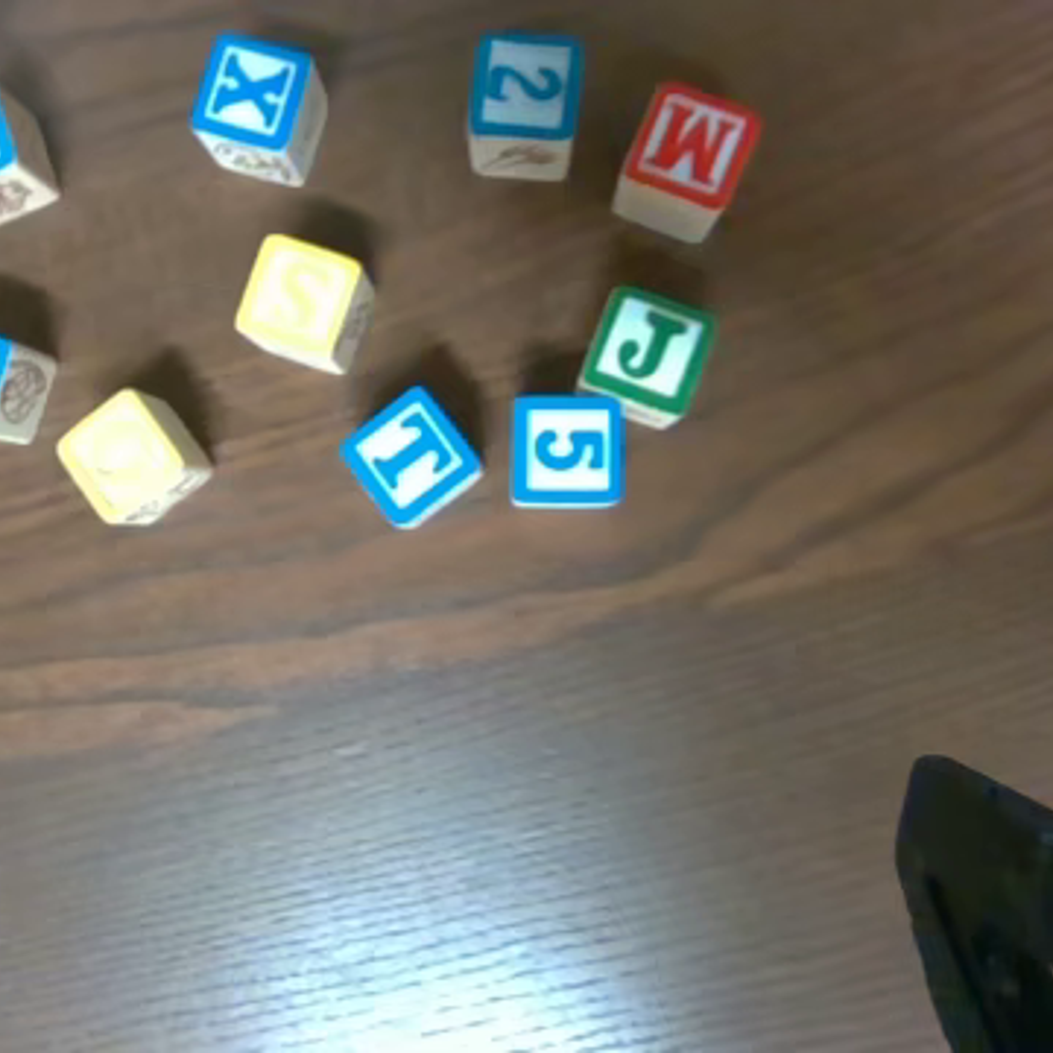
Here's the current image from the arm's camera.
**Question:** Does the pale-yellow-topped cube @ (x=308, y=302) surpass 5 cm in width? True or false?
**Answer:** false

**Question:** how wide the blue-framed cube @ (x=410, y=457) is? Answer in cm.
**Answer:** approximately 3.0 cm

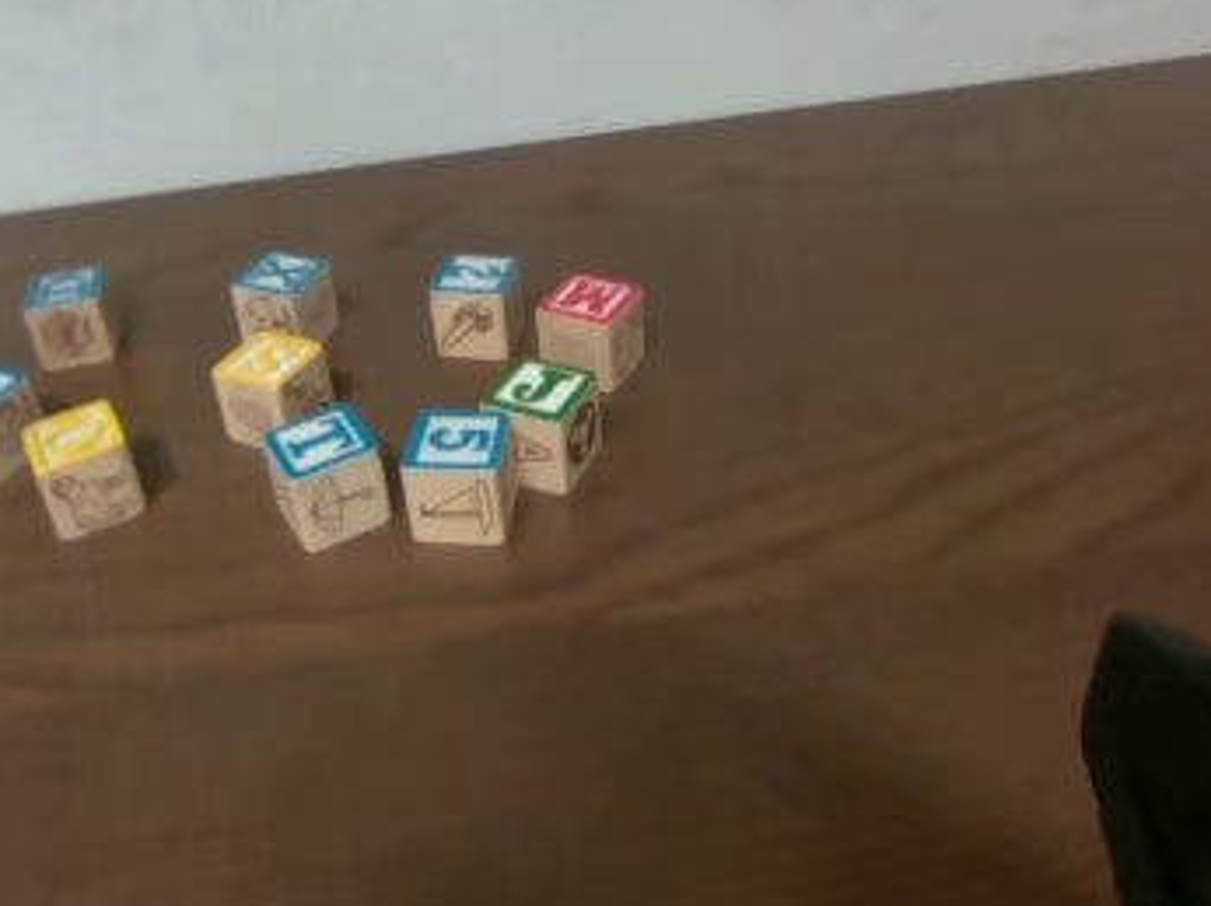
**Question:** Does the pale-yellow-topped wooden cube @ (x=75, y=442) surpass 6.6 cm in width? True or false?
**Answer:** false

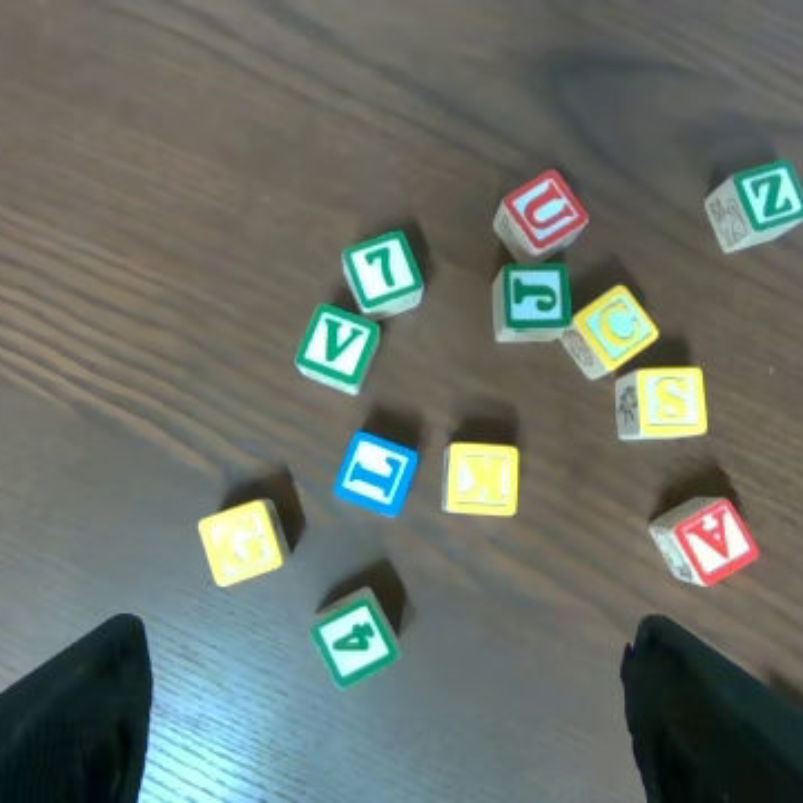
**Question:** Does the pale yellow cube @ (x=661, y=411) surpass 2.1 cm in width? True or false?
**Answer:** true

